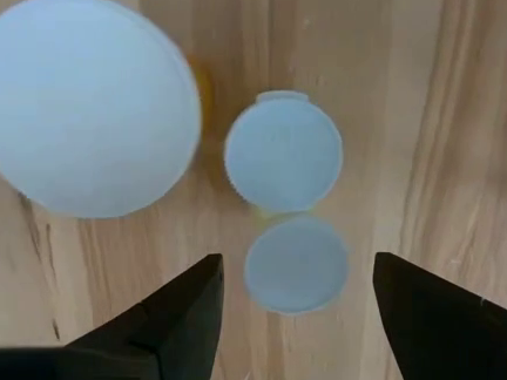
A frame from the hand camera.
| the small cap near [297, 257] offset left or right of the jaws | left: 0.4 cm |
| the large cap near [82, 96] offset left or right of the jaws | left: 4.7 cm |
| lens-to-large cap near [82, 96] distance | 7.4 cm |
